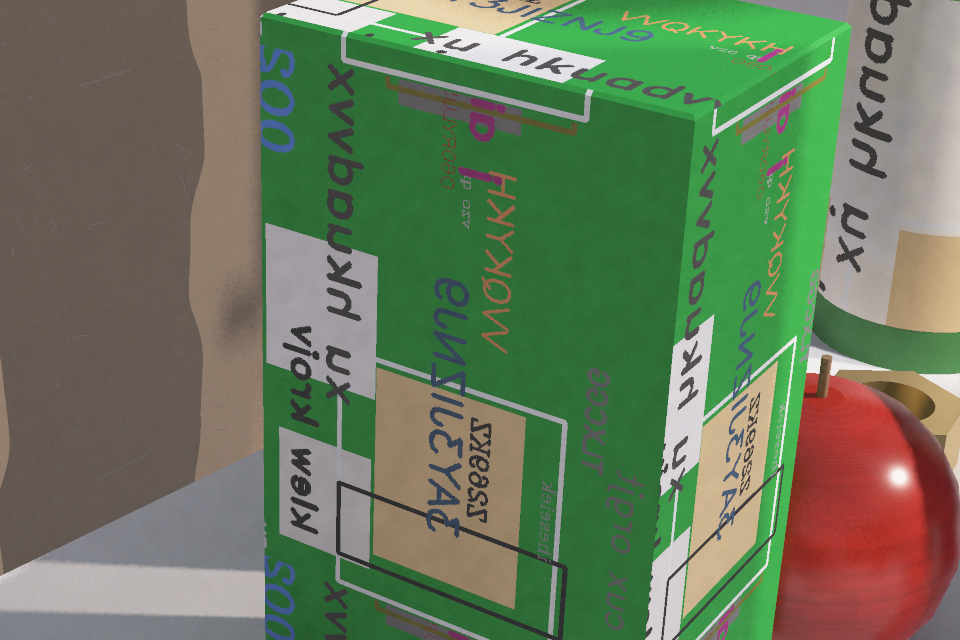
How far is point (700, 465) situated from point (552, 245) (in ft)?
0.17

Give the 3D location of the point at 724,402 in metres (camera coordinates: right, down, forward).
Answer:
(0.045, 0.015, 0.354)

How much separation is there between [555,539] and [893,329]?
27.8cm

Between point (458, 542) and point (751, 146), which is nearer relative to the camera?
point (751, 146)

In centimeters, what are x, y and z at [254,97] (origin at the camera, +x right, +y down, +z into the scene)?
(-10.9, -10.7, 91.9)

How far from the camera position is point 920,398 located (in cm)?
55.4

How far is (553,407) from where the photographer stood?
344mm

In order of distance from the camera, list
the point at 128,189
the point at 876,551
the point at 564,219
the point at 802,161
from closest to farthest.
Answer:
the point at 564,219 < the point at 802,161 < the point at 876,551 < the point at 128,189

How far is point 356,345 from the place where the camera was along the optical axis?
14.35 inches

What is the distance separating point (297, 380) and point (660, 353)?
0.08m

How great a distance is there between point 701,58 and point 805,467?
0.414 feet

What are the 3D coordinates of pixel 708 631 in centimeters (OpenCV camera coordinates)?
(4.6, 6.2, 38.1)

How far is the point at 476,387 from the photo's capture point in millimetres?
352

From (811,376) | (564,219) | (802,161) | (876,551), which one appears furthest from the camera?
(811,376)

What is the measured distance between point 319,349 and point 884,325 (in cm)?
28.3

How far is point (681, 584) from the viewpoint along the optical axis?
360mm

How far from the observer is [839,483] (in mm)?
425

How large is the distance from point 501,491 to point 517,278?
4.4cm

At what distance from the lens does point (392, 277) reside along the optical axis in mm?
354

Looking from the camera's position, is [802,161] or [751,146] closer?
[751,146]

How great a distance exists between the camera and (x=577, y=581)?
0.35 metres

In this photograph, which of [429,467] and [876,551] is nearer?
[429,467]

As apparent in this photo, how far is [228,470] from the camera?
0.54m
